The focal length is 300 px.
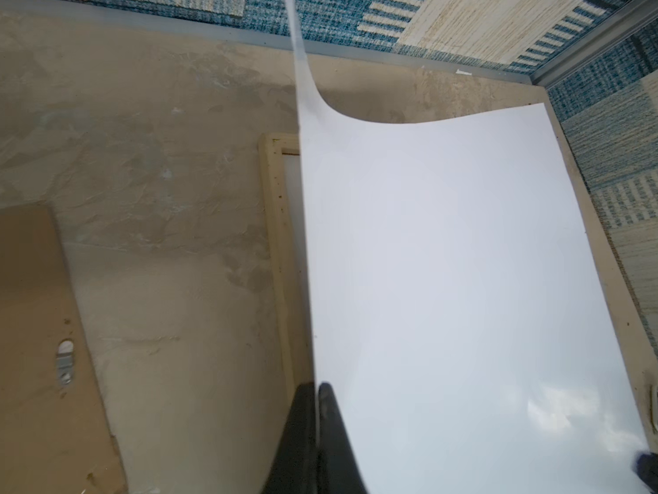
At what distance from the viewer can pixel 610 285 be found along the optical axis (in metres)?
0.474

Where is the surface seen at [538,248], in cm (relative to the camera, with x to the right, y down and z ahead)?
(13.6, 0.1, 20.1)

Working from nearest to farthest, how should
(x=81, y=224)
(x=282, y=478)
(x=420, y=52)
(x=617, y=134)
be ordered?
(x=282, y=478), (x=81, y=224), (x=420, y=52), (x=617, y=134)

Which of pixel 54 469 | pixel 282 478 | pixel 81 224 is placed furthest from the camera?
pixel 81 224

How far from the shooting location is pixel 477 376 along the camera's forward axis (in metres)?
0.175

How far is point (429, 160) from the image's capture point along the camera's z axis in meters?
0.203

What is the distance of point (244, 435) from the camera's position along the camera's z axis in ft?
0.675

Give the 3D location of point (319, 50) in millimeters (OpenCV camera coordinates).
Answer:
(-12, -217, 339)

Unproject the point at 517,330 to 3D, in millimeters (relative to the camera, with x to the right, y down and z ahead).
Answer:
(113, 46, 187)

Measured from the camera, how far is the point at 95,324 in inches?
7.13

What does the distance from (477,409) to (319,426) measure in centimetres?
13.5

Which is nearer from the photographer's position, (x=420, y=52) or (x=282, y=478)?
(x=282, y=478)

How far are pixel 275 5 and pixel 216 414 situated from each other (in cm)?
35.4

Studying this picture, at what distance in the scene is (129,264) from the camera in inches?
7.72

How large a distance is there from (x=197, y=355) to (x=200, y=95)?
198 mm

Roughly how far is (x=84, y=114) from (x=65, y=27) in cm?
7.2

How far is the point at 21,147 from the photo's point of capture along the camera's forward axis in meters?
0.182

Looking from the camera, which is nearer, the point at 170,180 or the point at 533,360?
the point at 533,360

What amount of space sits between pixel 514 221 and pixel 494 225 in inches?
0.65

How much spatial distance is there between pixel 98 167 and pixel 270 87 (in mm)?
161

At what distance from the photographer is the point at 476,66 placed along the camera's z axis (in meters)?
0.491

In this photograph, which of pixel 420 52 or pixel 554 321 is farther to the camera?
pixel 420 52

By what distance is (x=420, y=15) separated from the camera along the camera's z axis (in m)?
0.362
